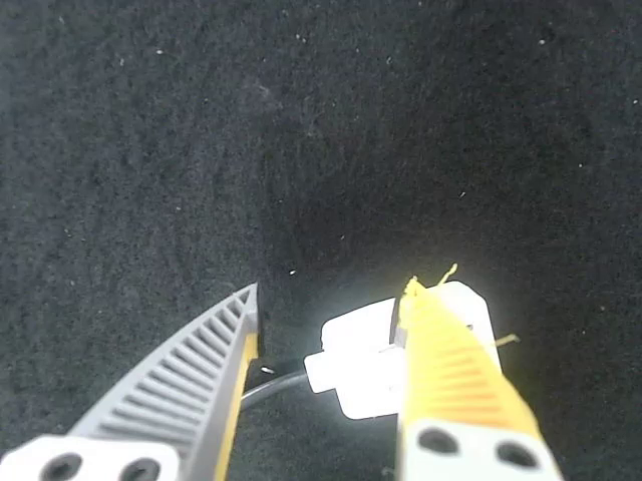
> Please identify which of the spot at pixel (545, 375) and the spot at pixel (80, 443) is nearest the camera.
The spot at pixel (80, 443)
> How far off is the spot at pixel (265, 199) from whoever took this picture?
14.4 cm
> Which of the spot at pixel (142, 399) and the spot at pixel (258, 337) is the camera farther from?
The spot at pixel (258, 337)
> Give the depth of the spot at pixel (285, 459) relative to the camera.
15.7 cm
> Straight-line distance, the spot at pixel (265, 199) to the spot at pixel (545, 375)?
11.6 cm
